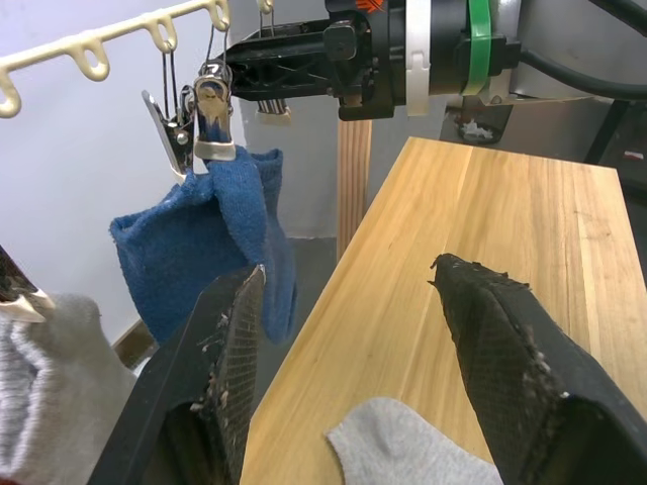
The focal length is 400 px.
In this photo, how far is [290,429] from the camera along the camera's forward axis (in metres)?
0.29

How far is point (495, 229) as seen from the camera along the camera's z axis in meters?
0.44

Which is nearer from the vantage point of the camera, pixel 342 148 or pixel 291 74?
pixel 291 74

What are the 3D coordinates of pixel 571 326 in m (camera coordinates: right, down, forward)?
(0.220, 0.075, 0.345)

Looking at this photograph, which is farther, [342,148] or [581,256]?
[342,148]

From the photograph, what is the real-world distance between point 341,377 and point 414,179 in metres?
0.31

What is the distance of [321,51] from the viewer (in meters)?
0.18

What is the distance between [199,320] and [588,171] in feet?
2.00

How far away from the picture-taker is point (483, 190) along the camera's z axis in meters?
0.50

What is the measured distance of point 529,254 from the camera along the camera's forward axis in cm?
41.2

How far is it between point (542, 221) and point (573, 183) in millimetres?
108

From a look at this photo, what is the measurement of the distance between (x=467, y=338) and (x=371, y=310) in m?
0.29

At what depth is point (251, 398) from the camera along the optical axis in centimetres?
8.5

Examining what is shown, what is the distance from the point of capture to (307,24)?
185 millimetres

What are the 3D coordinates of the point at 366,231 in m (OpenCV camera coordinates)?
(0.051, -0.011, 0.459)

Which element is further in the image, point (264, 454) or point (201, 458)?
point (264, 454)

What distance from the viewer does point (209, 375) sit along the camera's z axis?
62mm

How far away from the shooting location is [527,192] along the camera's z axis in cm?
49.2

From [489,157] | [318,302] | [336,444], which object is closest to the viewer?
[336,444]

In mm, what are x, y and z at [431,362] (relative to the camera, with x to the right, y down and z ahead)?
(90, 100, 327)

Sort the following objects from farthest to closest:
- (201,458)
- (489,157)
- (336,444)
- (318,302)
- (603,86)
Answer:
1. (489,157)
2. (318,302)
3. (336,444)
4. (603,86)
5. (201,458)

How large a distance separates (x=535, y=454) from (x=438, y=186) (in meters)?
0.48

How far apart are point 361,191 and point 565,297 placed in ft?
0.96
